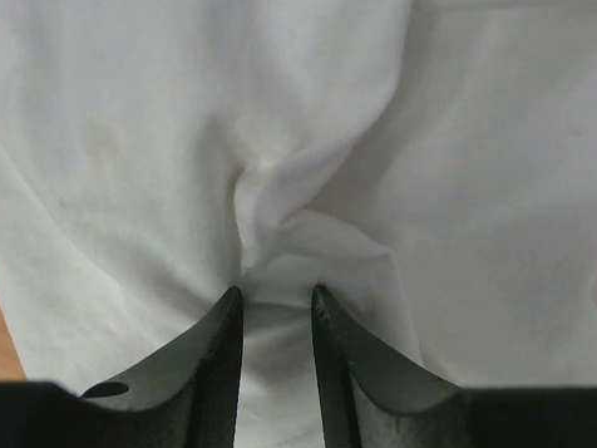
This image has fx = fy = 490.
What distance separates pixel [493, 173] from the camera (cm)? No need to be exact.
13 cm
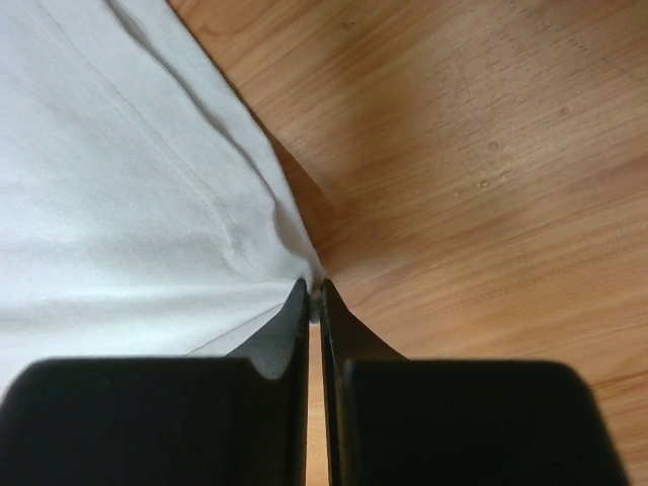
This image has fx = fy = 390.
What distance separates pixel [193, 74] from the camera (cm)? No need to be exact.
12 cm
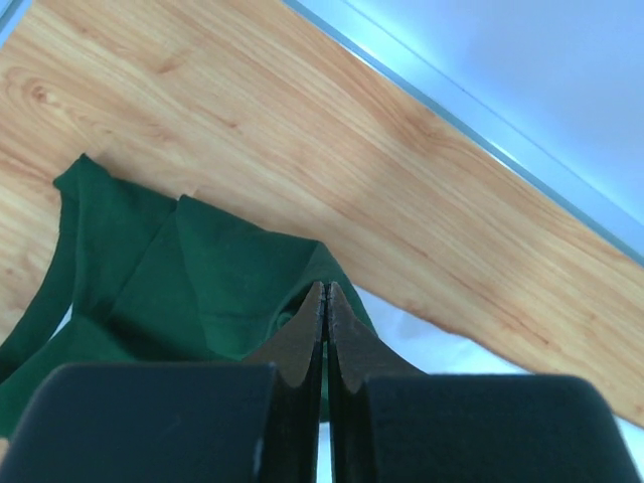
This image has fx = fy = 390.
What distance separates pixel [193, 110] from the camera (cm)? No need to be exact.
28 cm
